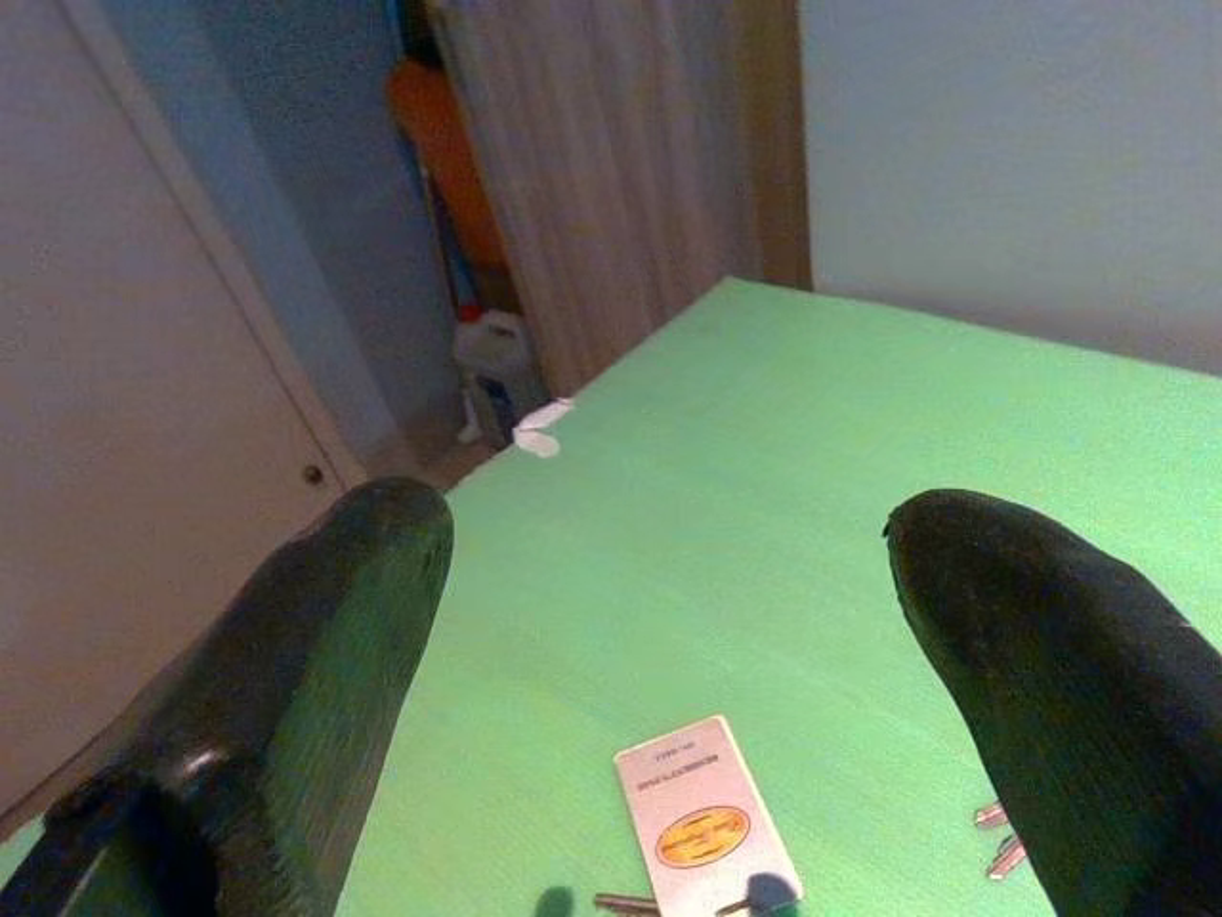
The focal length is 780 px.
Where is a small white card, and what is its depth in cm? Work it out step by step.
Pixel: (703, 839)
Endpoints: (642, 851), (763, 804)
Size in the image = √((763 − 642)² + (851 − 804)²) = 130 px
True size ≈ 5.0 cm
Depth = focal length × true size ÷ size in the image = 780 × 5.0 ÷ 130 = 30.0 cm
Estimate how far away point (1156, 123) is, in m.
0.390
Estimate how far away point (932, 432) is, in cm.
44.4
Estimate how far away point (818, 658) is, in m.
0.346
